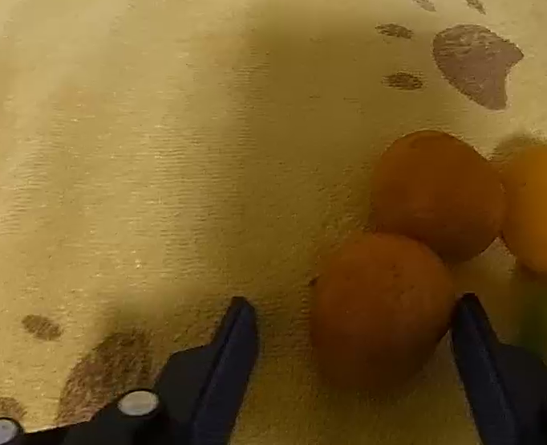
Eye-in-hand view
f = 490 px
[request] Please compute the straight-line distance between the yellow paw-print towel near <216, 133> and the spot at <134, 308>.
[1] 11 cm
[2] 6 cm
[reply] [2] 6 cm
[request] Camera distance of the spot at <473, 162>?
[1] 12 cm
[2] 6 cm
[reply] [1] 12 cm
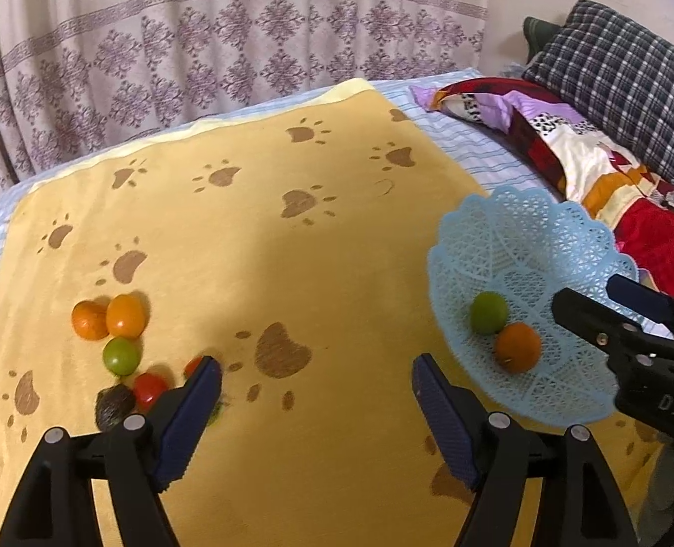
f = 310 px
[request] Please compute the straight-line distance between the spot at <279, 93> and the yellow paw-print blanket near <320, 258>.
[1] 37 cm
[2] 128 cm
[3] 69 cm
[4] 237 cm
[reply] [3] 69 cm
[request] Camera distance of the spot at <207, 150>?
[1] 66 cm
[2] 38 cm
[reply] [2] 38 cm
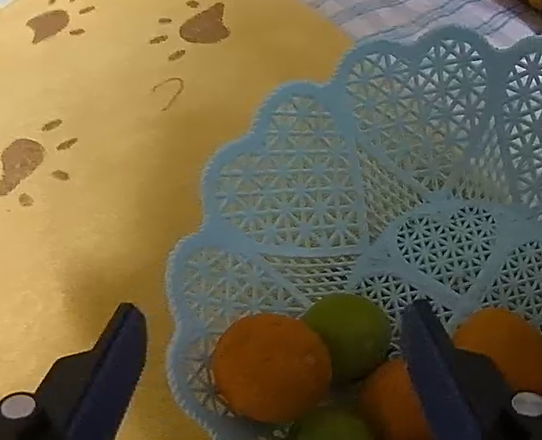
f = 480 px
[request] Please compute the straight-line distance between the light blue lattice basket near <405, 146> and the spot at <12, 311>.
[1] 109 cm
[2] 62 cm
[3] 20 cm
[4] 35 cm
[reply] [3] 20 cm
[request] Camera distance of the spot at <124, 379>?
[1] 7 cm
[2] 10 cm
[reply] [2] 10 cm
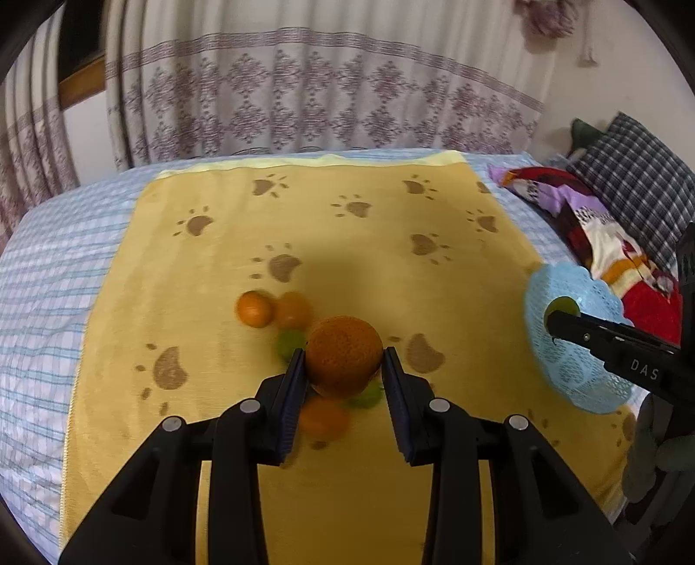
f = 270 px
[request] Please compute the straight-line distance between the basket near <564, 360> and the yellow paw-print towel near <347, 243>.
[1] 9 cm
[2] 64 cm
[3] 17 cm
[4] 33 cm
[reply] [4] 33 cm
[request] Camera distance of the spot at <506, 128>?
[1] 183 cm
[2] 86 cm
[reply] [2] 86 cm
